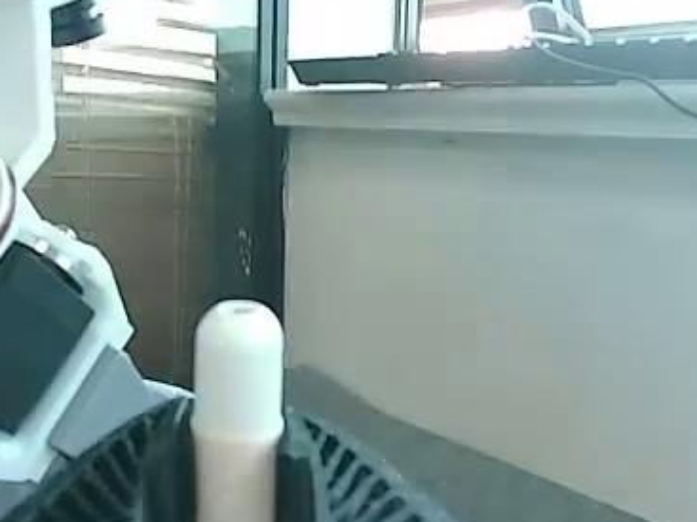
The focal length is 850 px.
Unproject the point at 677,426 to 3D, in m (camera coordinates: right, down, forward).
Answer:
(0.191, 0.097, 0.518)

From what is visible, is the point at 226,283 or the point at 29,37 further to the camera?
the point at 226,283

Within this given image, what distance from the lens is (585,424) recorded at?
0.56 metres

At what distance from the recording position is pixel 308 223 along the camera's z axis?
0.75 m

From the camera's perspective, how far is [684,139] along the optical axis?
0.49 meters

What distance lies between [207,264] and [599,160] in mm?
365

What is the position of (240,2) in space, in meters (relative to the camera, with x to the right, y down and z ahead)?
(-0.095, -0.226, 0.743)

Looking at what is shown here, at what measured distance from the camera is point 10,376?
0.16 metres

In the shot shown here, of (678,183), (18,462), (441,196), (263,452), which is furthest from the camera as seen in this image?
(441,196)

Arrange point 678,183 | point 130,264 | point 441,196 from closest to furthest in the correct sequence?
point 678,183 → point 441,196 → point 130,264

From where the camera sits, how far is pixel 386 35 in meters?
0.83

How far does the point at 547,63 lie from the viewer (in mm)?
513

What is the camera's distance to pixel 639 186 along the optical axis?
1.689 feet

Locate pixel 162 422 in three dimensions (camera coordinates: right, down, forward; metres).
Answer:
(-0.026, 0.023, 0.119)

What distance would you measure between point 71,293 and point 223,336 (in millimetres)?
65

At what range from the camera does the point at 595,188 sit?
1.758 feet

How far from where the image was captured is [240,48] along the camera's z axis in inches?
29.41

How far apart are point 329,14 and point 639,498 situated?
1.586 feet

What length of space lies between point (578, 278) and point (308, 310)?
28.1 cm

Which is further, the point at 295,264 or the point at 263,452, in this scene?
the point at 295,264

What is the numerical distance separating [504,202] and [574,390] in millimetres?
132

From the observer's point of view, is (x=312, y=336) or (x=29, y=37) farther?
(x=312, y=336)

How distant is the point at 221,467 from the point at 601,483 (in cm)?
49.1
